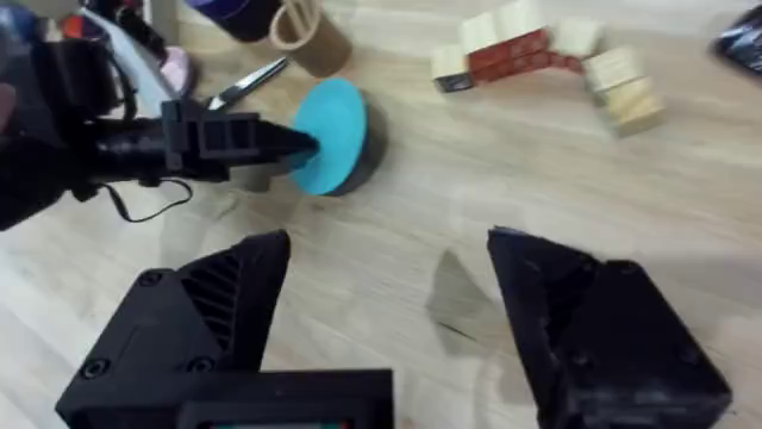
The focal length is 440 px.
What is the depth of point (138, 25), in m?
0.44
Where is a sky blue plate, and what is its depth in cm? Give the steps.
Pixel: (331, 117)
Edges: (327, 193), (330, 79)
Apparent span = √((330 - 327)² + (193 - 79)²) = 114 px
Real span ≈ 11.5 cm
Depth = focal length × real span / apparent span = 440 × 11.5 / 114 = 44.4 cm
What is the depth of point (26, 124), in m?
0.35
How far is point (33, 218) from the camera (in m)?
0.63
